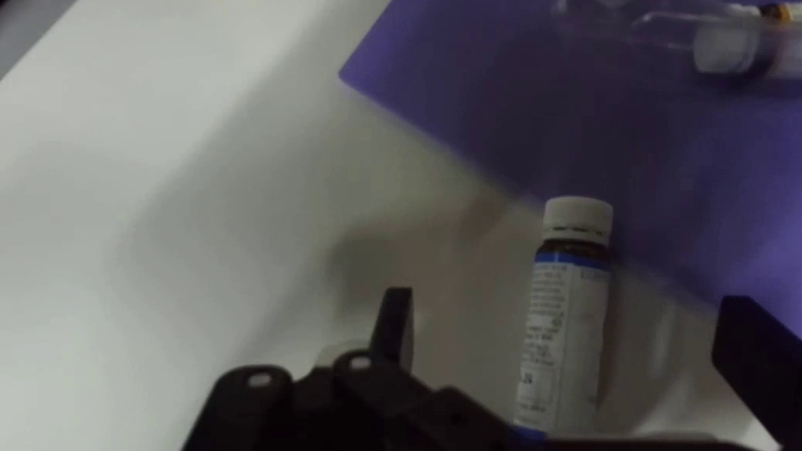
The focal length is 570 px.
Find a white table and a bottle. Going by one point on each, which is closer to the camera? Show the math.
White table: at (117, 200), depth ≈ 20.1 cm
Bottle: at (561, 332), depth ≈ 16.8 cm
Compare the depths: 16.8 < 20.1
Closer to the camera: bottle
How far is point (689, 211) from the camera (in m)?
0.194
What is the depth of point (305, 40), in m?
0.210
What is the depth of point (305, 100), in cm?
20.6
